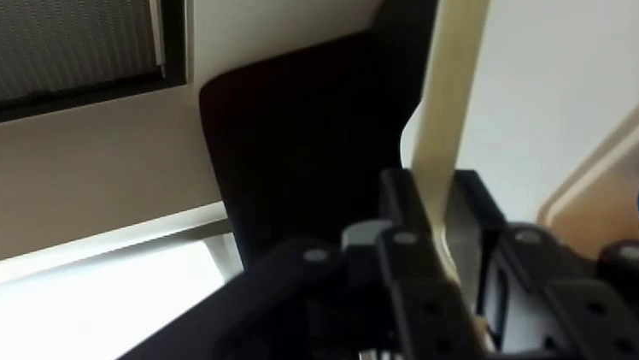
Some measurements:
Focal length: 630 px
At what distance from the camera does the spot at pixel (307, 38) appear?
Close to 1.116 m.
Is the spot at pixel (614, 264) or the spot at pixel (386, 39) the nearer one?
The spot at pixel (614, 264) is closer.
I want to know how far the spot at pixel (213, 88) is from the camera.
Around 1.110 m.
Please compute the straight-line distance between the spot at pixel (213, 88) and the spot at pixel (386, 39).
Best guess: 0.321 m.
How far from the camera would you say the spot at pixel (114, 282) is?
Somewhere near 1.173 m.
Checking: how far is the spot at pixel (307, 38) from the spot at pixel (421, 172)?
0.984 m
Say whether the spot at pixel (421, 172) sits closer to the lens than the spot at pixel (531, 61) does.
yep
Could you tell me how far apart the spot at pixel (531, 61) and the spot at pixel (614, 264) really are?
0.259 m
